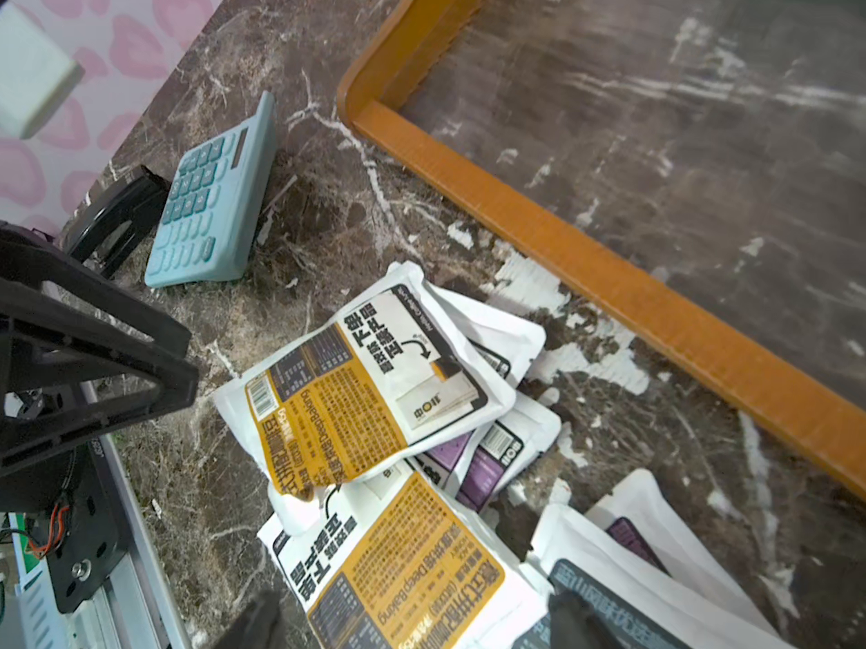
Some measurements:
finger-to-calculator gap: 33 cm
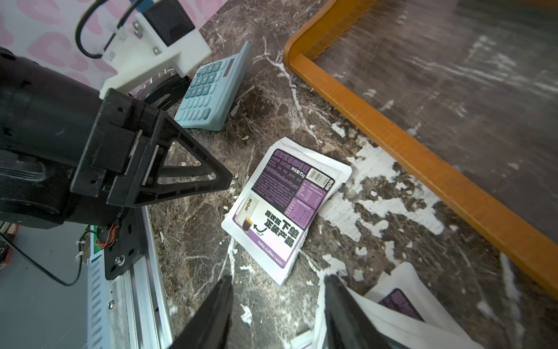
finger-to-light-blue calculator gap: 26 cm
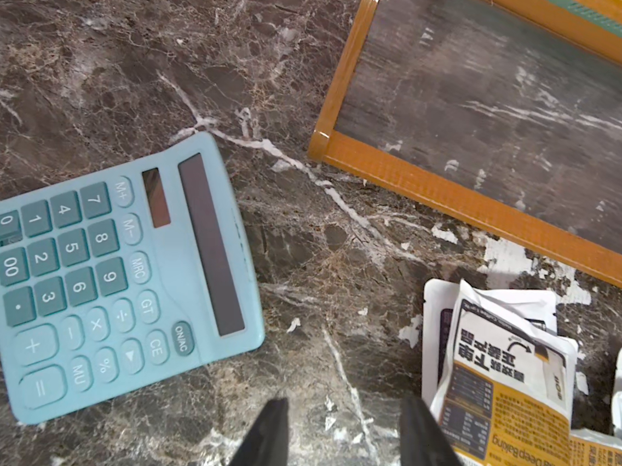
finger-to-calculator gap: 16 cm
